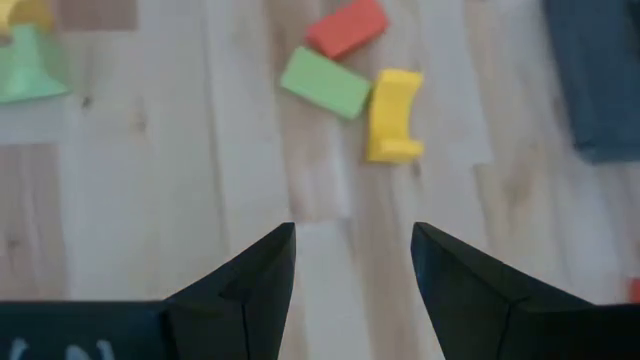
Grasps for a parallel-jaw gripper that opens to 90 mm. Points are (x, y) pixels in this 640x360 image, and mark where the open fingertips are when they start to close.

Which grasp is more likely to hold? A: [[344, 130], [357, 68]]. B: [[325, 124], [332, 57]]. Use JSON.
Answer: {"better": "A", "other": "blocked"}

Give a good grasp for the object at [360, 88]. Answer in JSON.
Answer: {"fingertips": [[343, 131], [356, 66]]}

